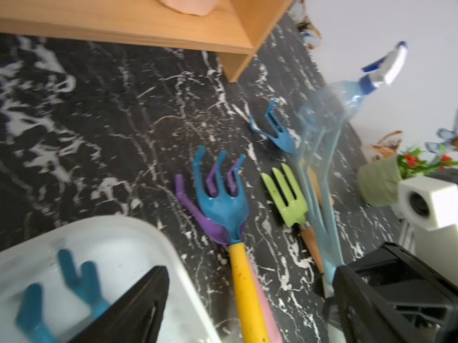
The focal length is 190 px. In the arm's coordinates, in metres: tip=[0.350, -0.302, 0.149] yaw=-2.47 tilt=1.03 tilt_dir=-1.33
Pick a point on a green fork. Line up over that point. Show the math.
Green fork: pixel (293, 211)
Going straight down, the gripper lands at: (176, 268)
Error right in the image ≈ 0.167 m
Error up in the image ≈ 0.074 m
Image right, in the arm's axes = (cos(yaw), sin(yaw)) = (cos(-2.47), sin(-2.47)) = (-0.783, -0.622)
Image up, in the arm's axes = (-sin(yaw), cos(yaw)) = (0.622, -0.783)
Move = error right × image right + error up × image up = 0.167 × (-0.783, -0.622) + 0.074 × (0.622, -0.783) = (-0.085, -0.162) m
Target = tip + move = (0.350, -0.302) + (-0.085, -0.162) = (0.265, -0.464) m
Length of the move = √((-0.085)² + (-0.162)²) = 0.183 m
Lined up before moving (within 0.02 m)? 0.183 ≥ 0.02, so no
